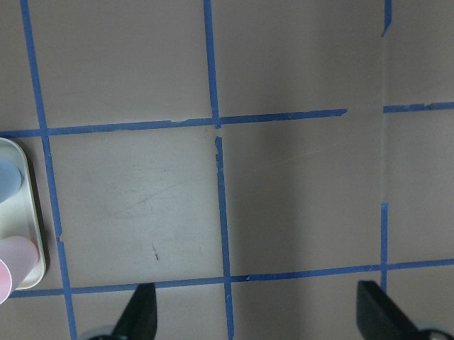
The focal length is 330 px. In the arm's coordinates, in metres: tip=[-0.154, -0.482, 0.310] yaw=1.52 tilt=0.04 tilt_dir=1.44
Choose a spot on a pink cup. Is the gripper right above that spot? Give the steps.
Pink cup: at (19, 255)
Where the gripper would land: (230, 185)
Error right in the image ≈ -0.284 m
Error up in the image ≈ -0.079 m
Image right, in the arm's axes = (cos(yaw), sin(yaw)) = (cos(1.52), sin(1.52)) = (0.051, 0.999)
Image up, in the arm's axes = (-sin(yaw), cos(yaw)) = (-0.999, 0.051)
Move = error right * image right + error up * image up = -0.284 * (0.051, 0.999) + (-0.079) * (-0.999, 0.051) = (0.064, -0.288) m
Goal = tip + move = (-0.154, -0.482) + (0.064, -0.288) = (-0.090, -0.770) m
Length of the move = sqrt(0.064^2 + (-0.288)^2) = 0.295 m
Lined up (within 0.02 m)? 0.295 >= 0.02, so no
